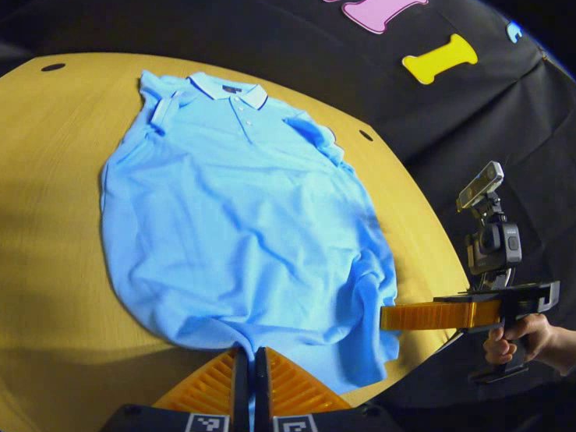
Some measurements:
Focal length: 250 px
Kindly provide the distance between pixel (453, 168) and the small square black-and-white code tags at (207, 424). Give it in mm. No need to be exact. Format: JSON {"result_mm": 957}
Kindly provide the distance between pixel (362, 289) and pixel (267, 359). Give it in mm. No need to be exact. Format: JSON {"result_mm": 145}
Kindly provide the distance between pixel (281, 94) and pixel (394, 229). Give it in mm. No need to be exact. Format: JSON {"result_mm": 435}
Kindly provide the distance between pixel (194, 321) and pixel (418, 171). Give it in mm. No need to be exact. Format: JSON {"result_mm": 945}
